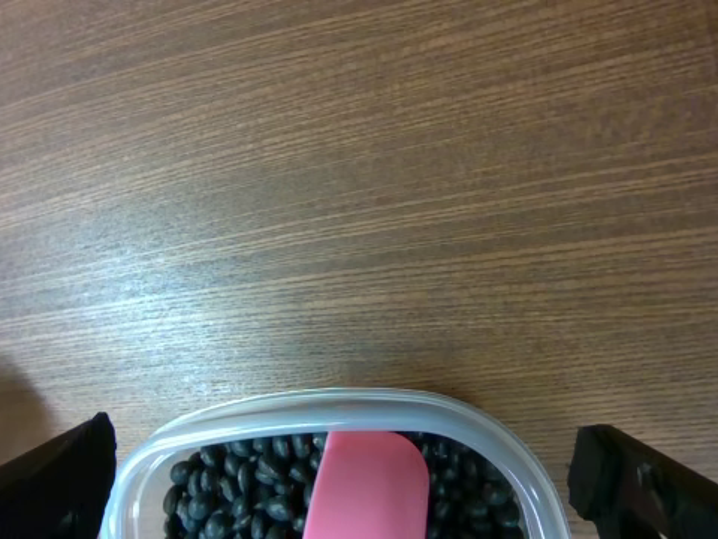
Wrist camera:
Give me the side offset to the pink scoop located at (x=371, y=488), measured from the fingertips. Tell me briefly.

For the pink scoop located at (x=371, y=488): 0.6 cm right.

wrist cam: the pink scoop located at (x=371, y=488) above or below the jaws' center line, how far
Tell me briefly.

Approximately 5.1 cm down.

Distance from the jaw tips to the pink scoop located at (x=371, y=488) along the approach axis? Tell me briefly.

The pink scoop located at (x=371, y=488) is 3.5 cm ahead.

